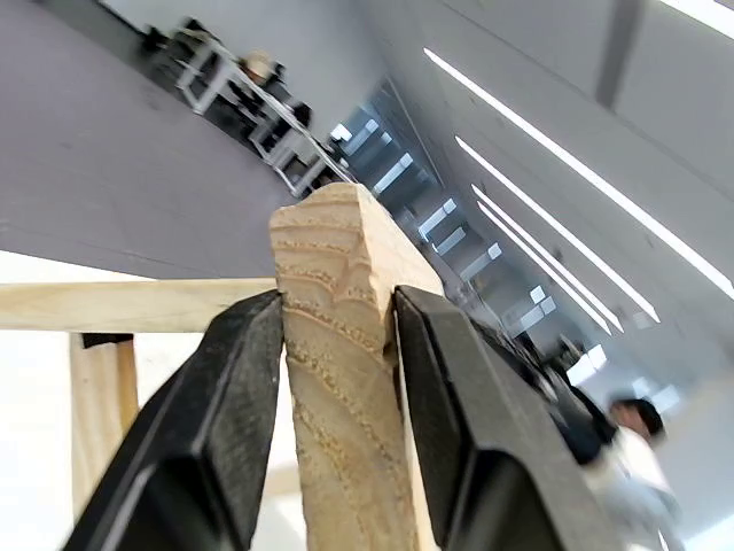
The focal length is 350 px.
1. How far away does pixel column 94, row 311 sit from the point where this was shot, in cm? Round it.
18 centimeters
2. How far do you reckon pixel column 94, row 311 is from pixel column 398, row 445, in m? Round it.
0.18 meters
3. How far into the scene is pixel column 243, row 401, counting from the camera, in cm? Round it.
7 centimeters
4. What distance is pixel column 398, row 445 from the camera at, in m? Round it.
0.08 meters
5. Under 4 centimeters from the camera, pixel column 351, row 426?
no
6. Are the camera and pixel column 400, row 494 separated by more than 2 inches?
yes
